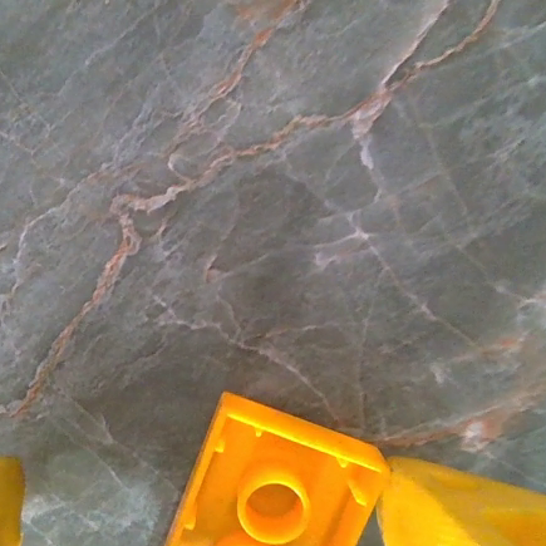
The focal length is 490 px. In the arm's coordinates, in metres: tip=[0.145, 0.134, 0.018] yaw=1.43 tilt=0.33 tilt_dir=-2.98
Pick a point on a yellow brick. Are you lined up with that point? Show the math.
Yellow brick: pixel (279, 516)
Where the gripper would land: (203, 480)
Error right in the picture ≈ 0.015 m
Error up in the picture ≈ -0.007 m
Picture right, in the arm's axes = (cos(yaw), sin(yaw)) = (cos(1.43), sin(1.43)) = (0.140, 0.990)
Picture up, in the arm's axes = (-sin(yaw), cos(yaw)) = (-0.990, 0.140)
Move = error right * picture right + error up * picture up = 0.015 * (0.140, 0.990) + (-0.007) * (-0.990, 0.140) = (0.009, 0.014) m
New position = tip + move = (0.145, 0.134) + (0.009, 0.014) = (0.154, 0.148) m
Length of the move = sqrt(0.009^2 + 0.014^2) = 0.017 m
Lined up (within 0.02 m)? 0.017 < 0.02, so yes
